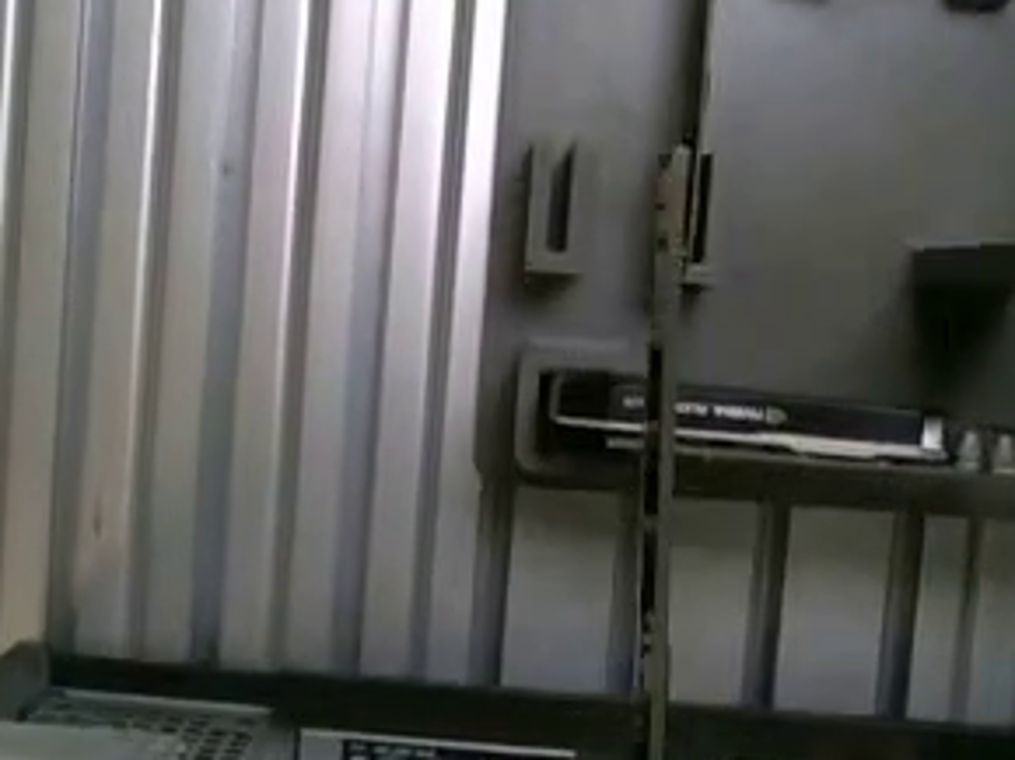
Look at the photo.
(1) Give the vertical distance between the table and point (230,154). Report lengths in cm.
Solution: 0 centimeters
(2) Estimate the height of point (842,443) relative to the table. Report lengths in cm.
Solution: 8 centimeters
